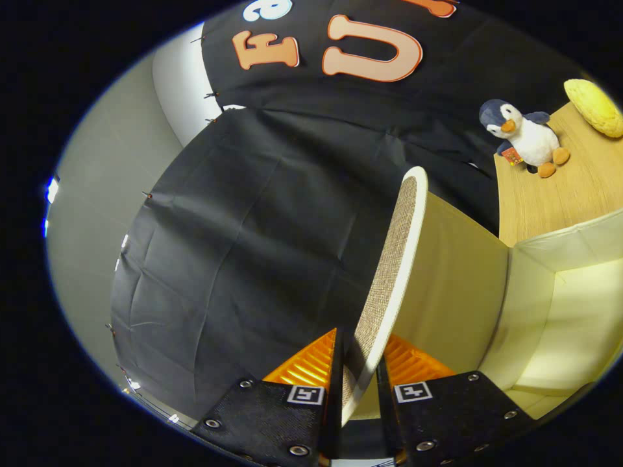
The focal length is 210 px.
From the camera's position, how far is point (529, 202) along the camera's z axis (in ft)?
0.960

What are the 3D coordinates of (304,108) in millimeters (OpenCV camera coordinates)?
(-75, -717, 903)

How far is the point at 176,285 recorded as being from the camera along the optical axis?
0.829 meters

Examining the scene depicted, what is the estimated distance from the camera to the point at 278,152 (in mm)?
964

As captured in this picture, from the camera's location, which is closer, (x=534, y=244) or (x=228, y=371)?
(x=534, y=244)

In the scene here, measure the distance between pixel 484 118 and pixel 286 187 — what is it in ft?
2.538

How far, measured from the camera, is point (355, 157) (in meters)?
0.861

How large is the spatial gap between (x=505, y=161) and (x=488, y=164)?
313mm

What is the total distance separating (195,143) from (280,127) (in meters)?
0.605

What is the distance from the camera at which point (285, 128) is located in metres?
0.968

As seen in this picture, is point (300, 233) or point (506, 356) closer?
point (506, 356)

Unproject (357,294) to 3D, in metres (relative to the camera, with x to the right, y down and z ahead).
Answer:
(0.158, 0.250, 0.721)

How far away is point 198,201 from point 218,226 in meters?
0.217

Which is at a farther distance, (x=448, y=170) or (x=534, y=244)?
(x=448, y=170)

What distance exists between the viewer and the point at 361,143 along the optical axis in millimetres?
844

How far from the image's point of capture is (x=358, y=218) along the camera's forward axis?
0.806 metres

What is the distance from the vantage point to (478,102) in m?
0.394

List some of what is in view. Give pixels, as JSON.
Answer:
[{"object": "storage box", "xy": [573, 295]}, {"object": "pale grey wall", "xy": [106, 194]}, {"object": "wooden counter", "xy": [589, 188]}, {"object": "plush penguin", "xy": [527, 137]}]
